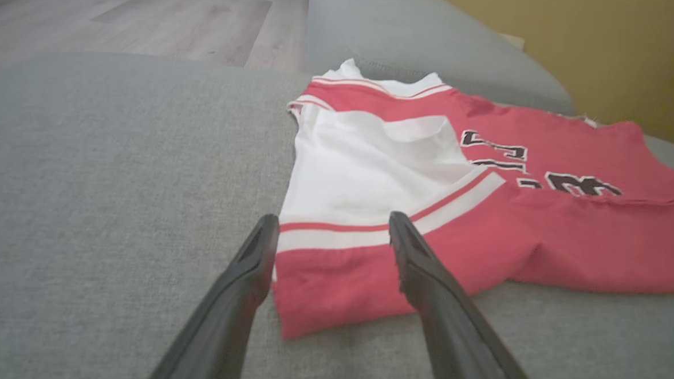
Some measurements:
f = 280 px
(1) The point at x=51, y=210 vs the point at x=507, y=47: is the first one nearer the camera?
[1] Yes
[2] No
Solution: 1
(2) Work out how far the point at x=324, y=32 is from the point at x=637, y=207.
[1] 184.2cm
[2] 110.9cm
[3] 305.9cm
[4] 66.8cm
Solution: 4
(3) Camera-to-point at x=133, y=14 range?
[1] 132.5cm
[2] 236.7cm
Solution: 1
